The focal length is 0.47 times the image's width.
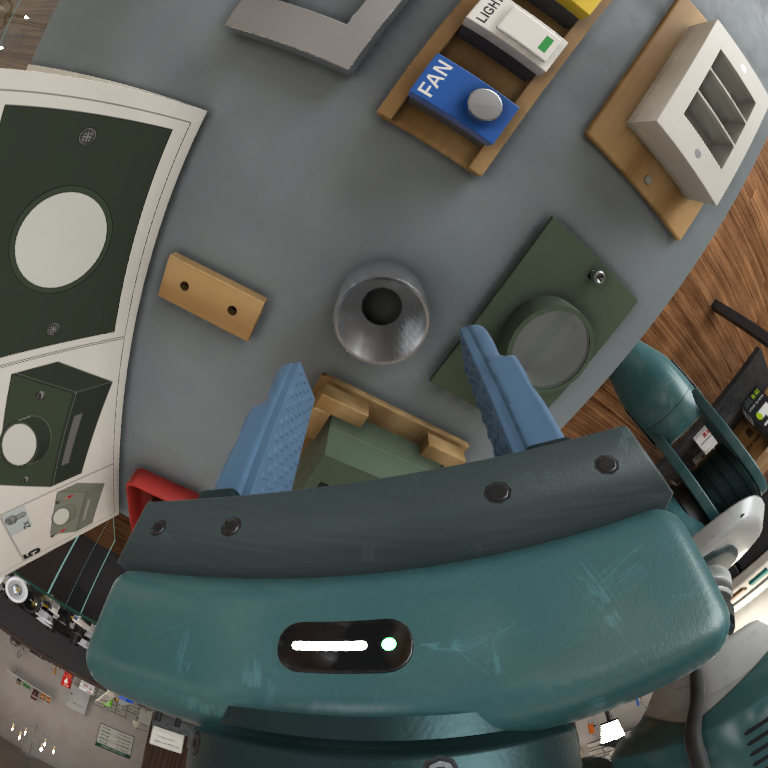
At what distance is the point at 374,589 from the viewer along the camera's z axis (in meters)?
0.047

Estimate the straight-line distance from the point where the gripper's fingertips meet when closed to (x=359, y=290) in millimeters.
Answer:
57

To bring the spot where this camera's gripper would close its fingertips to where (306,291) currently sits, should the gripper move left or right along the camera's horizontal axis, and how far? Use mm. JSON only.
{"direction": "left", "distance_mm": 46}

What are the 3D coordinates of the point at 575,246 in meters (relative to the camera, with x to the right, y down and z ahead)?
(0.114, -0.082, 0.186)

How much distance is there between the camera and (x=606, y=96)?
0.140 meters

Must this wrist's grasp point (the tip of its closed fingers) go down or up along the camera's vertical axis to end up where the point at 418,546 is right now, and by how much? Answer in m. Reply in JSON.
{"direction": "down", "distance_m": 0.033}

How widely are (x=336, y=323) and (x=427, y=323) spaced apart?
48mm

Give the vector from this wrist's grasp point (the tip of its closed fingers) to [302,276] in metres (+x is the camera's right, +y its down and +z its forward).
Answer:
(-0.048, -0.056, 0.053)

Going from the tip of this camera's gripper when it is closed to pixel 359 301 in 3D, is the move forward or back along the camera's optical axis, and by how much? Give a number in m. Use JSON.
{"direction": "forward", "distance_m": 0.052}

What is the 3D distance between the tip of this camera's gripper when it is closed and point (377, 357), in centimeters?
5.1

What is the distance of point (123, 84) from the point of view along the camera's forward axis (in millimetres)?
127

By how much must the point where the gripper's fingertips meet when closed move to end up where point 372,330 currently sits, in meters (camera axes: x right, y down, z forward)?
(-0.006, -0.023, 0.061)

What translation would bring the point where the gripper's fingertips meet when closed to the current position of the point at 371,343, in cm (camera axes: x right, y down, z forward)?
(-0.7, -1.5, 5.6)

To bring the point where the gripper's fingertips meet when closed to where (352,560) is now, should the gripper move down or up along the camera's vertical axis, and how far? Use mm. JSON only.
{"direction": "down", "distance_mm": 36}

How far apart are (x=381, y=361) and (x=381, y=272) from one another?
5.0 centimetres

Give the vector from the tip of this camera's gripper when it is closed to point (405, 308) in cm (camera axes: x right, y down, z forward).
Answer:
(1.3, -3.6, 5.5)

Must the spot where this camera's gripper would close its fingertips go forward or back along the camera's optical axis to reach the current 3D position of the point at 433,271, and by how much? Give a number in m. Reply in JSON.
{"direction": "forward", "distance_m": 0.053}

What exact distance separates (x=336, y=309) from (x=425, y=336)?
4.9 cm

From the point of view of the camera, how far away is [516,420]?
0.291 feet

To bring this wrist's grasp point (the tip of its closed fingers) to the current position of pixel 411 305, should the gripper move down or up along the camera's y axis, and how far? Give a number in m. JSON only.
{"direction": "up", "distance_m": 0.035}
